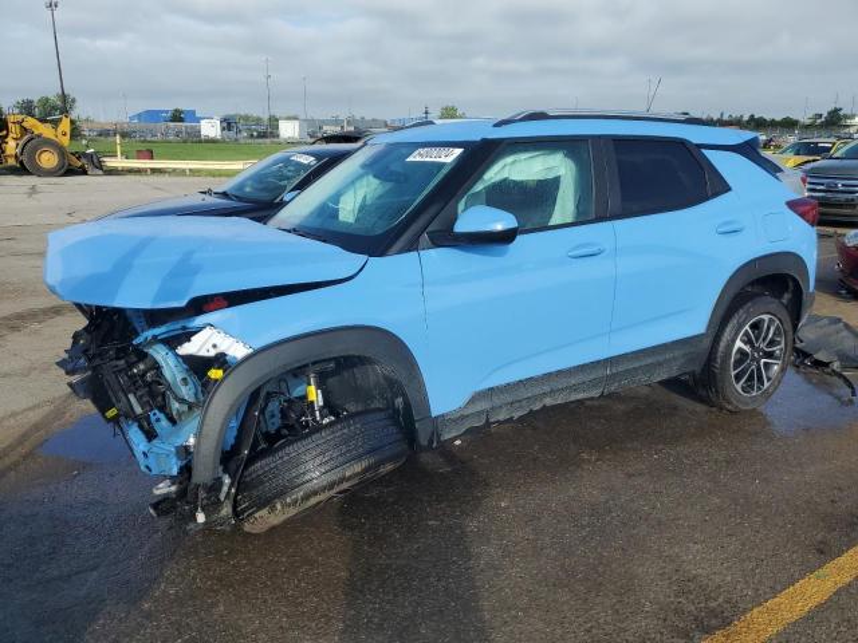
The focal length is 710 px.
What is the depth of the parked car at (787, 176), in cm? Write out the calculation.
Opposite edges: (763, 152), (806, 191)
Real span ≈ 37.0 cm
Apparent span = √((806 − 763)² + (191 − 152)²) = 58 px
Depth = focal length × real span ÷ apparent span = 710 × 37.0 ÷ 58 = 452.9 cm
